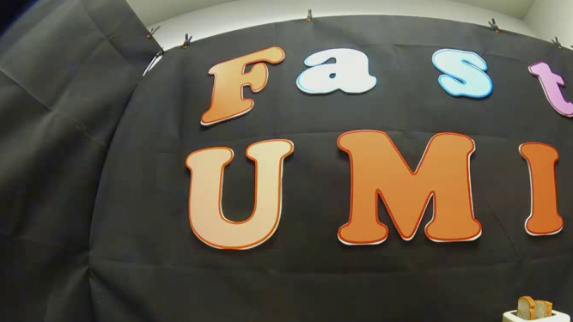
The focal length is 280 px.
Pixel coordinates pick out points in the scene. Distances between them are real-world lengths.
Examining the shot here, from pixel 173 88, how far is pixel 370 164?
27.60 inches

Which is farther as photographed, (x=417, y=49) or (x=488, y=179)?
(x=417, y=49)

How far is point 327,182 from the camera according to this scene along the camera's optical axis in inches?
25.93

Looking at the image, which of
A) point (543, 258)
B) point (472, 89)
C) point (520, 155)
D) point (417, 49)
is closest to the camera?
point (543, 258)

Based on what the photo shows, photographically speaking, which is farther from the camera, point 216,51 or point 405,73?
point 216,51

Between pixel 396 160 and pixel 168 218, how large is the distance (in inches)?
24.42

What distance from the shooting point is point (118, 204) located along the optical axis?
704 mm

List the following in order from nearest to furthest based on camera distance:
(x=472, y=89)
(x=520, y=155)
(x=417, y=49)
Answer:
(x=520, y=155)
(x=472, y=89)
(x=417, y=49)

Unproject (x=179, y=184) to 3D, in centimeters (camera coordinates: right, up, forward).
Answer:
(-30.0, -5.9, 73.2)

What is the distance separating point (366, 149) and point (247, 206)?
336 mm

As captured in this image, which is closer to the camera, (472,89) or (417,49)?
(472,89)

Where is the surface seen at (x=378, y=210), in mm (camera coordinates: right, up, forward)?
(213, -129, 603)

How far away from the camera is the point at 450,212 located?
542 millimetres

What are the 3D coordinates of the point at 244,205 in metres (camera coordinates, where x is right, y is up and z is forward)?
(-0.108, -0.124, 0.684)

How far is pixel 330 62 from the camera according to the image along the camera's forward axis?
2.663 ft

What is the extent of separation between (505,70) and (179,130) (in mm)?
1046

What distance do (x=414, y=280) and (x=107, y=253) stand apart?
0.837m

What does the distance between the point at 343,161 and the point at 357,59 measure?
0.396 metres

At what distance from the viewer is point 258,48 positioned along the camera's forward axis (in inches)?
34.42

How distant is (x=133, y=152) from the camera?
776 millimetres

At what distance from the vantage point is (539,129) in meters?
0.538

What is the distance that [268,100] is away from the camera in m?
0.780

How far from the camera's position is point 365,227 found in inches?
23.41
